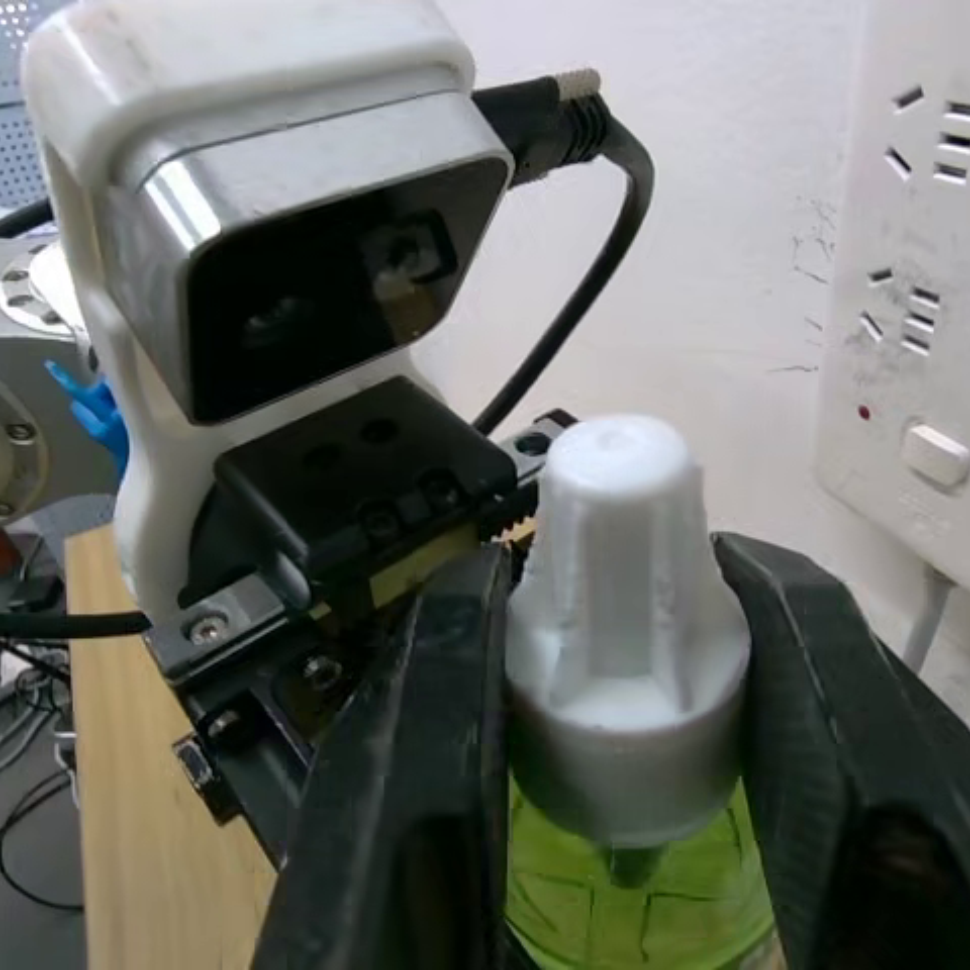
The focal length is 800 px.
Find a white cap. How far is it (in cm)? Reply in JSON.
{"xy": [629, 627], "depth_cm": 7.3}
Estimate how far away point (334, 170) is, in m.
0.082
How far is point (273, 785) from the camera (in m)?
0.113
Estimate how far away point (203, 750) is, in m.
0.116
